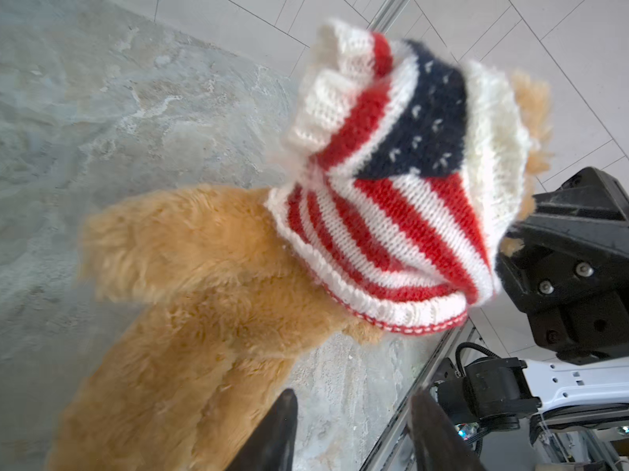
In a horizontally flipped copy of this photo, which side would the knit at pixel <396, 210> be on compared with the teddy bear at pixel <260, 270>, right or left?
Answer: Left
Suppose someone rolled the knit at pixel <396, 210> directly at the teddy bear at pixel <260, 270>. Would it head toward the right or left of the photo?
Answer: Left
